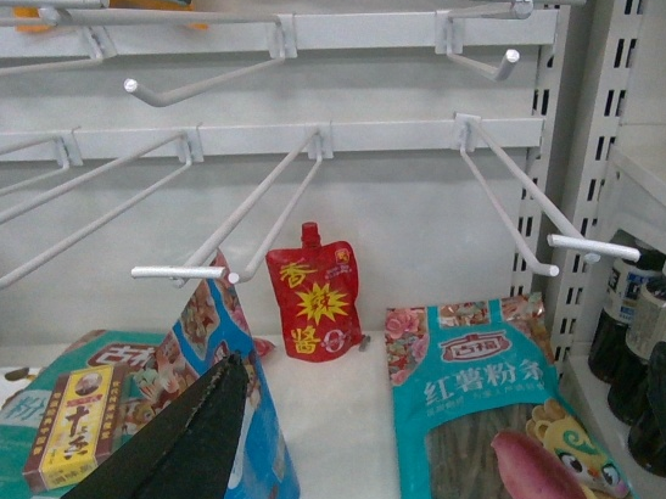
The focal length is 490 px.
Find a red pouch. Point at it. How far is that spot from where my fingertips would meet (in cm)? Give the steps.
Where the fingertips would meet: at (443, 377), depth ≈ 10.0 cm
Red pouch: at (312, 276), depth ≈ 54.6 cm
Ahead = object depth − fingertip depth = 54.6 − 10.0 = 44.6 cm
Right of the fingertips ≈ -10.7 cm
Down from the fingertips ≈ -1.1 cm
Straight-line distance = √(ahead² + right² + down²) = √(44.6² + (-10.7)² + (-1.1)²) = 45.9 cm
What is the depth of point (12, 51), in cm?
43.1
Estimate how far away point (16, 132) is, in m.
0.483
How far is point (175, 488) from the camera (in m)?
0.072
